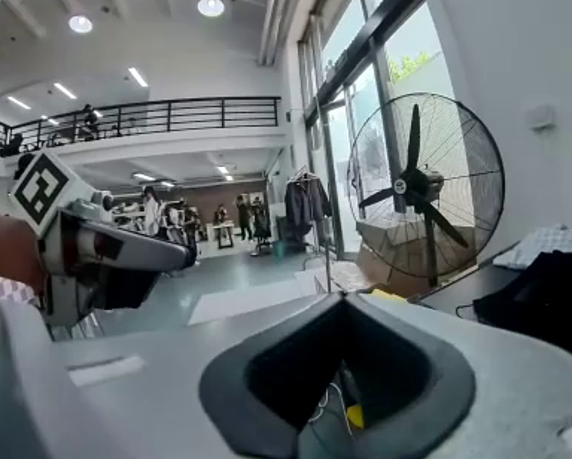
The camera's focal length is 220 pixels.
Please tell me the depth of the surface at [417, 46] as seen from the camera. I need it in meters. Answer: Roughly 1.10 meters.
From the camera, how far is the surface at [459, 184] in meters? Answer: Roughly 0.80 meters.
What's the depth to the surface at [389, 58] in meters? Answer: Roughly 1.45 meters.
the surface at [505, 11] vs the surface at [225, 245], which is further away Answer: The surface at [225, 245].
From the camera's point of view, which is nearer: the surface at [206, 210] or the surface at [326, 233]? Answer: The surface at [326, 233].
